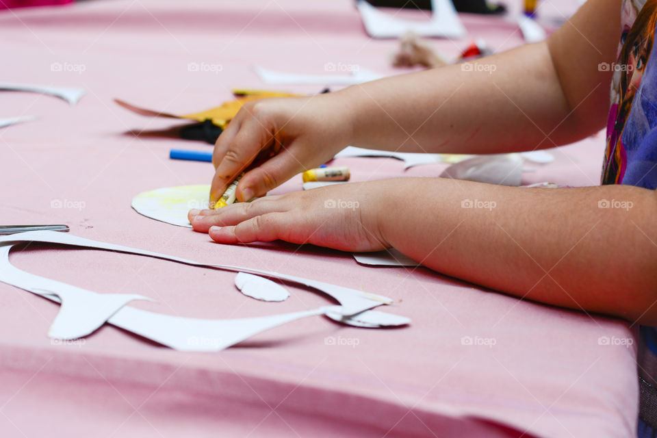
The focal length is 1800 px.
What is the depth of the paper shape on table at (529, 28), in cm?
242.6
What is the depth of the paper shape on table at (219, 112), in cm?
128.6
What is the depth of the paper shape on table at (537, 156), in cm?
127.1
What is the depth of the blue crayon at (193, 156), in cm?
122.1
